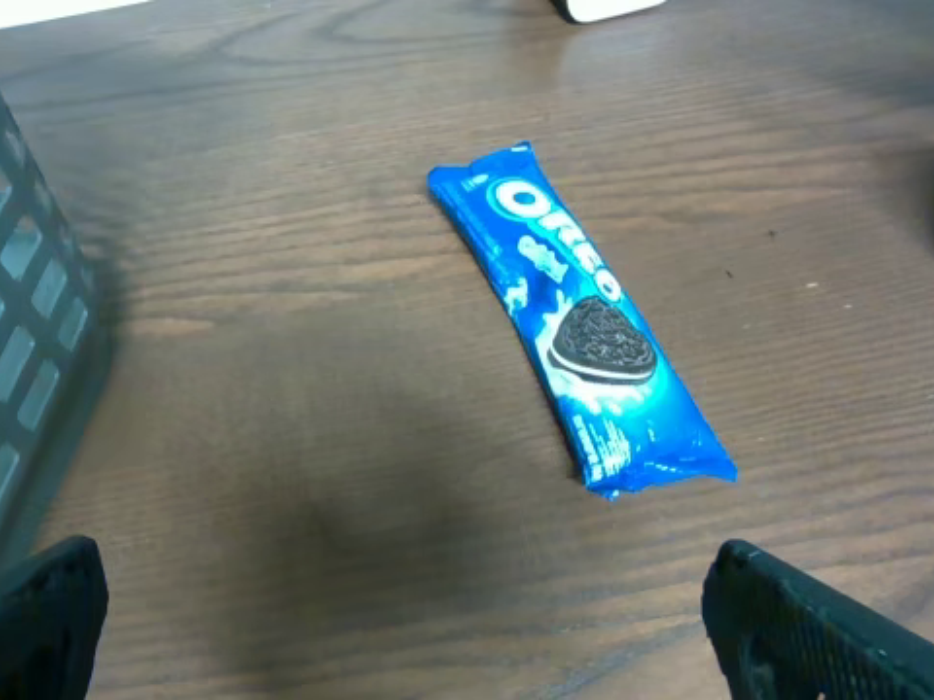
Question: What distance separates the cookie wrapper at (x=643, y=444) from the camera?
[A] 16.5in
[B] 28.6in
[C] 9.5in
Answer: C

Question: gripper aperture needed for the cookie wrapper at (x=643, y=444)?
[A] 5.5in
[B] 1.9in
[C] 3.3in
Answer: B

